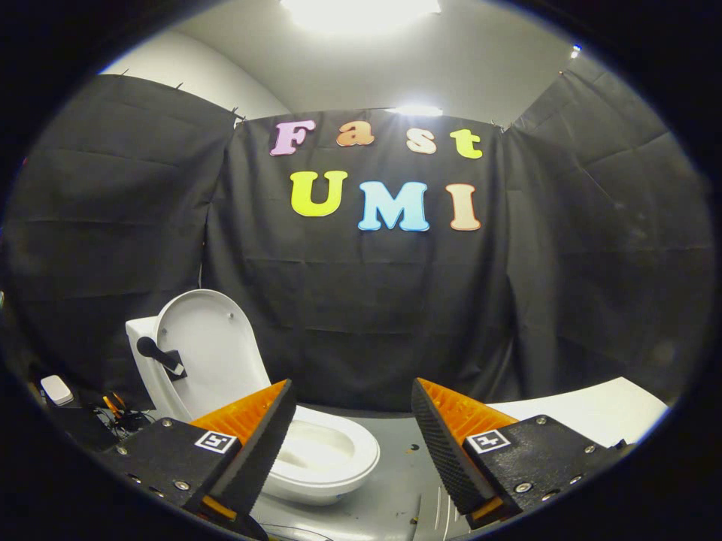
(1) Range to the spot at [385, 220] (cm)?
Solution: 118.9
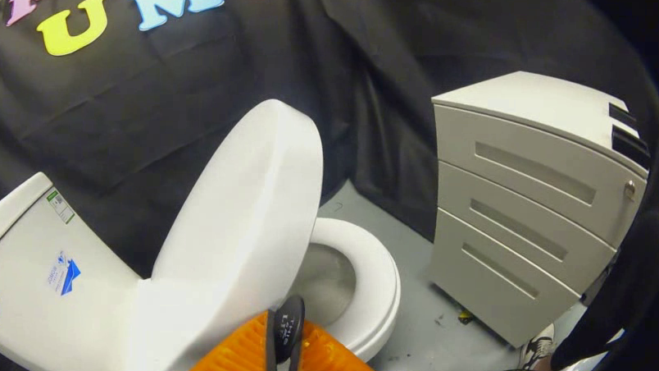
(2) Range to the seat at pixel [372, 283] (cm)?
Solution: 34.8
